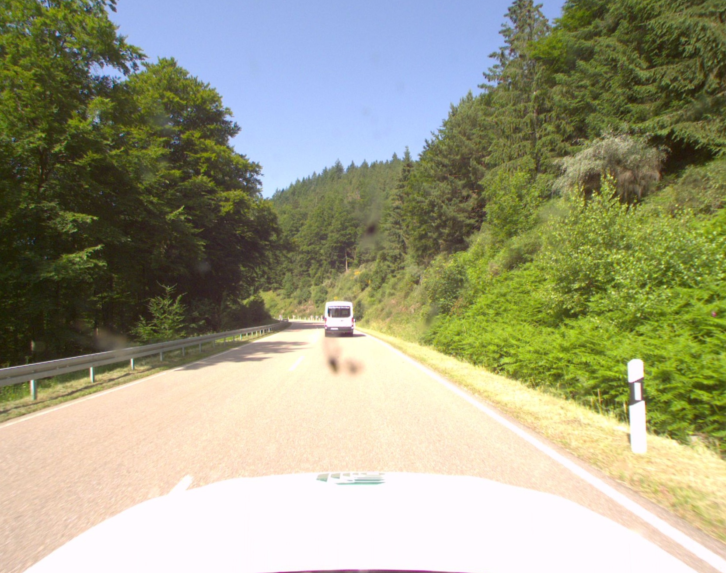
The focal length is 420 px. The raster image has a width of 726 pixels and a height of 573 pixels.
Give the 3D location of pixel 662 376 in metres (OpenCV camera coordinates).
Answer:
(4.48, 1.35, 6.51)

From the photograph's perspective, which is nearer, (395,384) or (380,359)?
(395,384)

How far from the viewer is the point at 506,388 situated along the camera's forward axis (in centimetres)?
845

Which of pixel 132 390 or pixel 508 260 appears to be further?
pixel 508 260

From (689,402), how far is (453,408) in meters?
3.45

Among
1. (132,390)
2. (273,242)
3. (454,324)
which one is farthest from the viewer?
(273,242)

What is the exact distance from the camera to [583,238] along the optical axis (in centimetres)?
1156

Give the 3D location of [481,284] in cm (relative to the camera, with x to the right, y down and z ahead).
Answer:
(611, -4, 2247)

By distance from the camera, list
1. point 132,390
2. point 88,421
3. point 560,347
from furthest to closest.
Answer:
1. point 560,347
2. point 132,390
3. point 88,421

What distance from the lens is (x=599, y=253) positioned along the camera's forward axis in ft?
36.7

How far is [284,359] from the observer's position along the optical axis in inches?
571

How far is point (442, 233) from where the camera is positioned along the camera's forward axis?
47123 mm

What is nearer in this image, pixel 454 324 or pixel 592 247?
pixel 592 247

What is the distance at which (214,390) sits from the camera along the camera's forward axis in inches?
340

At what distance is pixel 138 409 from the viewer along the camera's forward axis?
698 centimetres

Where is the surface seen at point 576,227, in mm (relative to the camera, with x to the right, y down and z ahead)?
(5516, -1499, 11406)

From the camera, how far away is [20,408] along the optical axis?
7.09 metres

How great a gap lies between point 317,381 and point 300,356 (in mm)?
6160

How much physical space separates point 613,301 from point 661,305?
0.81 m

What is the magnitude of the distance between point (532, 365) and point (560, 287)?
313cm

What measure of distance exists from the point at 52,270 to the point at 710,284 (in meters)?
27.2

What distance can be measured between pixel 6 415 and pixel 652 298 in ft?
39.2

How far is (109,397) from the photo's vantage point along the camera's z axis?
320 inches
